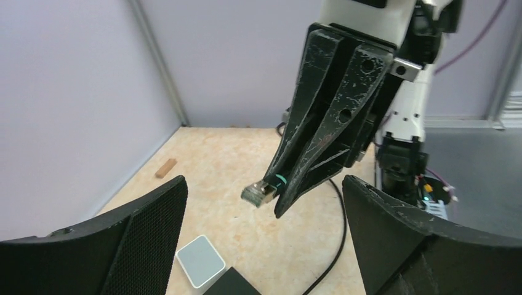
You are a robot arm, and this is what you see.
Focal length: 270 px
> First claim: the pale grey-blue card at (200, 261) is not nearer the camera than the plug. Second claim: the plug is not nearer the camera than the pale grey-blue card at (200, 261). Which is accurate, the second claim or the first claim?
the first claim
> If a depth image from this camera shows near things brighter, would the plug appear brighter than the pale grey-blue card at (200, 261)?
yes
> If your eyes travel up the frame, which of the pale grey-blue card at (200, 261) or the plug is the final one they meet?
the plug
